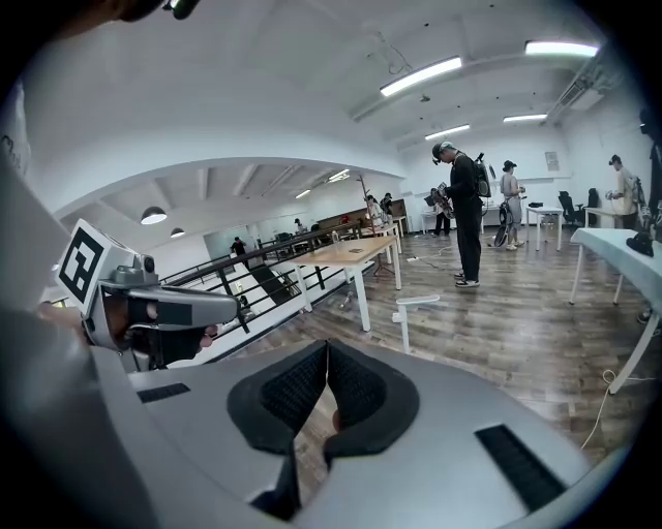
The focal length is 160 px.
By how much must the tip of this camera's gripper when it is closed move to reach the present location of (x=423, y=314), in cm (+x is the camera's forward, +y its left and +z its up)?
(133.4, -98.6, -49.1)

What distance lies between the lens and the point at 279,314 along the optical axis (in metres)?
2.003

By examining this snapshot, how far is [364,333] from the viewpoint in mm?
1442

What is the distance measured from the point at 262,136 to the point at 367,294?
262.2cm

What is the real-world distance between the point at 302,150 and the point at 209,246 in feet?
18.164

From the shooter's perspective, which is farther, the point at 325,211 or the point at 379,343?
the point at 325,211

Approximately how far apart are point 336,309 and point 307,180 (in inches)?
219.74

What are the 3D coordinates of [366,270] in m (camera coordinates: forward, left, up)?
(3.126, -0.756, -0.155)

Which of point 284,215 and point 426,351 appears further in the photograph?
point 284,215

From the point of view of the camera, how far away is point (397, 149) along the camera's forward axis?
178.87 inches

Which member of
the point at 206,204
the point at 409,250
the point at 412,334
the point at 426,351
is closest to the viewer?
the point at 426,351

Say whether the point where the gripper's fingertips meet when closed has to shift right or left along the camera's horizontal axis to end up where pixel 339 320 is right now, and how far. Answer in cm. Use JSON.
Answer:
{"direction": "right", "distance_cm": 12.5}

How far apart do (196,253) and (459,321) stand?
25.350 feet

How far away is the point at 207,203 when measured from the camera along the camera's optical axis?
203.37 inches

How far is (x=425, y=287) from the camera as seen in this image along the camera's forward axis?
1.900 meters

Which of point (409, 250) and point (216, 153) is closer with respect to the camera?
point (216, 153)

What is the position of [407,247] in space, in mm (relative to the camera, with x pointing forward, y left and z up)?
(3959, -2095, 410)

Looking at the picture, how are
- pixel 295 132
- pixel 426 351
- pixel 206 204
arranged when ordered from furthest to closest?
1. pixel 206 204
2. pixel 295 132
3. pixel 426 351

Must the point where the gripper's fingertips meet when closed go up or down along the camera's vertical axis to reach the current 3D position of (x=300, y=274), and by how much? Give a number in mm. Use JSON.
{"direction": "down", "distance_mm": 97}

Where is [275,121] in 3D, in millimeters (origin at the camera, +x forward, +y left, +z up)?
(1757, 790, 2076)

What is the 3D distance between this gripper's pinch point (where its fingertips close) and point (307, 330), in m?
1.761

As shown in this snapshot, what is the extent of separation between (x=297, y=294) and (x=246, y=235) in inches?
200.64

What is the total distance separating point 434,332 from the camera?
3.848 ft

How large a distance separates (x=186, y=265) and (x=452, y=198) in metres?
7.891

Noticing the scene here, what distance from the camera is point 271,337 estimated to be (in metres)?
1.681

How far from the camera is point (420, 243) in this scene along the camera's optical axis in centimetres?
401.5

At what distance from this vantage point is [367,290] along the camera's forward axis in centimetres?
228.8
